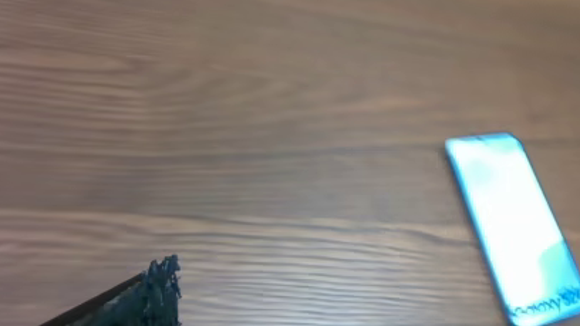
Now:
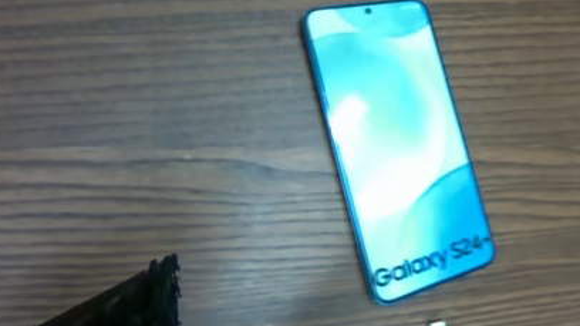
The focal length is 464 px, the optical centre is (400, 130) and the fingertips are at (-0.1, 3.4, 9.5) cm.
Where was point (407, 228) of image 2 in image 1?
[530, 280]
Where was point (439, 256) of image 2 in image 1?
[555, 303]
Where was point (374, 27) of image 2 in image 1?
[487, 148]
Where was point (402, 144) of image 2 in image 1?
[520, 222]
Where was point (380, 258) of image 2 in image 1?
[515, 299]
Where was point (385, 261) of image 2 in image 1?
[519, 302]
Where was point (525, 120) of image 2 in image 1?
out of view
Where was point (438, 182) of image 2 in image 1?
[545, 251]
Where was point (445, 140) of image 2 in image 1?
[546, 222]
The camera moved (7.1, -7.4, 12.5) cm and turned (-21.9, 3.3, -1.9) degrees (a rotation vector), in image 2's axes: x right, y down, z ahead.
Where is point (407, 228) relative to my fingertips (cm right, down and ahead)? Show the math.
Match in image 1: (530, 280)
Lens distortion: small
Corrected for the turn = (530, 280) rotated by (21.9, -3.3, 1.9) degrees = (494, 100)
Disparity in y = 100 - 228 = -128 px
Pixels from centre = 100 - 130 = -30 px
Depth = (focal length * move down - pixels from centre * move ahead) / disparity = (464 * (-7.4) - (-30) * 12.5) / (-128) = (-3433.6 - (-375)) / (-128) = -3058.6 / (-128) = 23.9 cm
Right of the camera = (x - centre x) * depth / focal length = (407 - 400) * 23.9 / 464 = 0.4 cm
Down from the camera = (y - centre y) * depth / focal length = (228 - 130) * 23.9 / 464 = 5.0 cm
Offset = (right, down, depth) - fingertips = (0.4, 5.0, 23.9) - (-0.1, 3.4, 9.5) = (0.5, 1.6, 14.4) cm
Is that point where the fingertips would close? no
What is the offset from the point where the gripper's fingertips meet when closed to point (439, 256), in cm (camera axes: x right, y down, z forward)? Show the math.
Match in image 1: (555, 303)
Lens distortion: small
Corrected for the turn = (555, 303) rotated by (21.9, -3.3, 1.9) degrees = (514, 121)
Disparity in y = 121 - 256 = -135 px
Pixels from centre = 121 - 130 = -9 px
Depth = (focal length * move down - pixels from centre * move ahead) / disparity = (464 * (-7.4) - (-9) * 12.5) / (-135) = (-3433.6 - (-112.5)) / (-135) = -3321.1 / (-135) = 24.6 cm
Right of the camera = (x - centre x) * depth / focal length = (439 - 400) * 24.6 / 464 = 2.1 cm
Down from the camera = (y - centre y) * depth / focal length = (256 - 130) * 24.6 / 464 = 6.7 cm
Offset = (right, down, depth) - fingertips = (2.1, 6.7, 24.6) - (-0.1, 3.4, 9.5) = (2.2, 3.3, 15.1) cm
Is that point where the fingertips would close? no
